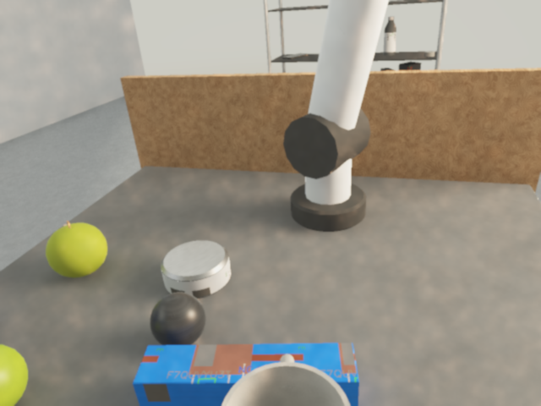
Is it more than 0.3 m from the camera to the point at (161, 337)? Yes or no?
yes

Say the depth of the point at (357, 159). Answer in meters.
I'd say 0.768 m.

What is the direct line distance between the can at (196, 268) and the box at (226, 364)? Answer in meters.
Roughly 0.161 m.

